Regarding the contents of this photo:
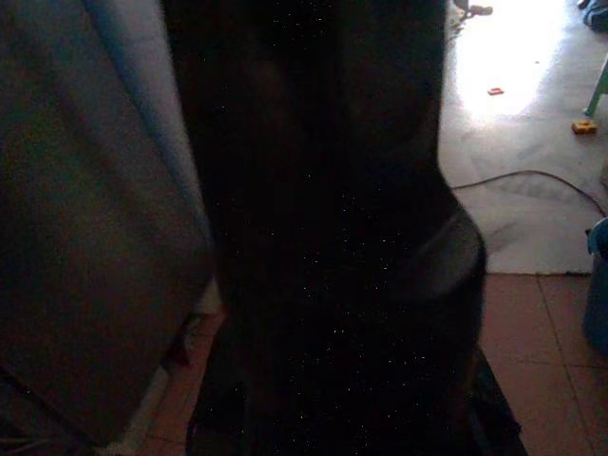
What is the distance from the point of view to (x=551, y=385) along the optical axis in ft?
2.56

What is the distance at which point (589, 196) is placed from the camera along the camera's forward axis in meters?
1.16

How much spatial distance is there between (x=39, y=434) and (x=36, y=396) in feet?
0.76

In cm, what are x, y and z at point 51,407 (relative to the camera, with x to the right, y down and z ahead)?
(-44.7, 31.9, 68.2)

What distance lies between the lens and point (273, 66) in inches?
3.05

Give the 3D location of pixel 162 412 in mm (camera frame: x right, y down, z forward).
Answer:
(-333, 437, 905)

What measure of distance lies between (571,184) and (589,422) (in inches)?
30.46

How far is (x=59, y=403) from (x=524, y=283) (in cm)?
104.7

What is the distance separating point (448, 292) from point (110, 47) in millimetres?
1074

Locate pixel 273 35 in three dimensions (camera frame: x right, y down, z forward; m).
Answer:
(-0.006, -0.038, 0.076)

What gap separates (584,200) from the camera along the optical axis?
1.15m

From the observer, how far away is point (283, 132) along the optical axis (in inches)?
2.26

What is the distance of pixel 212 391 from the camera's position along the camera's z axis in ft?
0.23

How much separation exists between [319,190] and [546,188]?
1414 millimetres

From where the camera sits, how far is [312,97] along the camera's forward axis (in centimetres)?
5.6

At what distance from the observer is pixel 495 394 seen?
6.7cm

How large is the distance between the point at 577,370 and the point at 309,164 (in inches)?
38.34

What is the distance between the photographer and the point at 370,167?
0.06 meters
